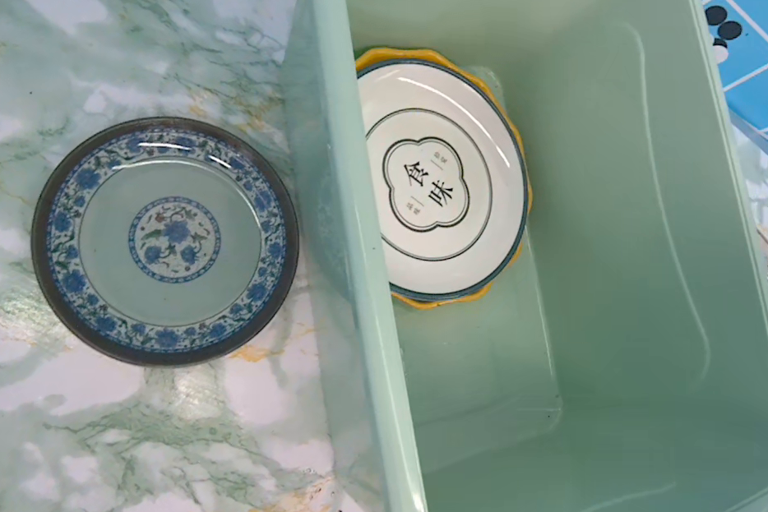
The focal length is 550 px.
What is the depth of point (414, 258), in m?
0.42
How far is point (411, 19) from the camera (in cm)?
41.1
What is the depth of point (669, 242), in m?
0.37
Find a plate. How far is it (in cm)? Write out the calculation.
Pixel: (162, 215)
Edge pixels: (164, 118), (164, 363)
Apparent span = 363 - 118 = 245 px
Actual span: about 15.0 cm
Distance = focal length * actual span / apparent span = 550 * 15.0 / 245 = 33.7 cm
